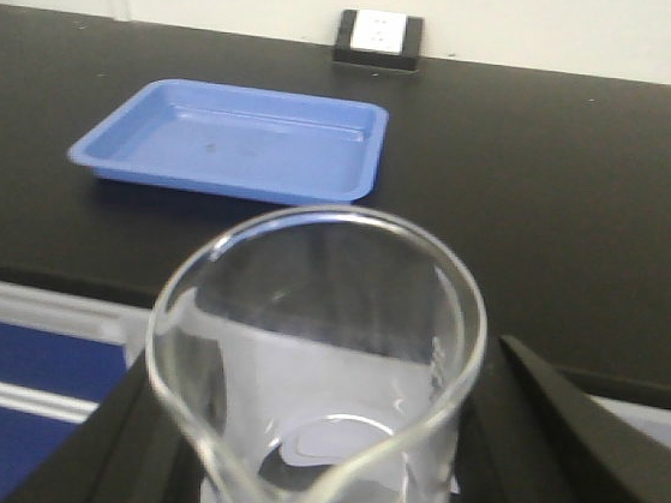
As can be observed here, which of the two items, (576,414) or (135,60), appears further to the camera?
(135,60)

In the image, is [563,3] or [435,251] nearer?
[435,251]

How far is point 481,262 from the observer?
1.903ft

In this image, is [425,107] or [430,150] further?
[425,107]

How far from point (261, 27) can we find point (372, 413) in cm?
110.1

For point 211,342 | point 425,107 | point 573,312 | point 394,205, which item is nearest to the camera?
point 211,342

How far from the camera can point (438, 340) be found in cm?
11.9

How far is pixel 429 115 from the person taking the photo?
861 mm

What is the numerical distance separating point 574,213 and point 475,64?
0.501m

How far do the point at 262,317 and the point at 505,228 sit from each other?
1.777 ft

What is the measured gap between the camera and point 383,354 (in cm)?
12.9

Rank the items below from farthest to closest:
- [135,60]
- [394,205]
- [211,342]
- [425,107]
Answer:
[135,60] → [425,107] → [394,205] → [211,342]

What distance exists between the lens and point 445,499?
0.347 feet

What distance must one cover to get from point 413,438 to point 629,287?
1.772 feet

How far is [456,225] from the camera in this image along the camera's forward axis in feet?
2.070

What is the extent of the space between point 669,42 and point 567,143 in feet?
1.222

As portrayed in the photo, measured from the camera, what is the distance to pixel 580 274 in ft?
1.881

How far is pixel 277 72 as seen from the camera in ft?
3.179

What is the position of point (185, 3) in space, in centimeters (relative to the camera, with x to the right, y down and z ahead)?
(-28.6, -47.5, 111.7)

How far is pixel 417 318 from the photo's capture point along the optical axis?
0.409 ft

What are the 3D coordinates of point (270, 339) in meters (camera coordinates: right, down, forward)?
(-0.014, 0.019, 0.127)

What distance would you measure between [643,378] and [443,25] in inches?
30.38

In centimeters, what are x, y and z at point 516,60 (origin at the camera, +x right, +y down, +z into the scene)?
(32.6, -34.5, 106.3)
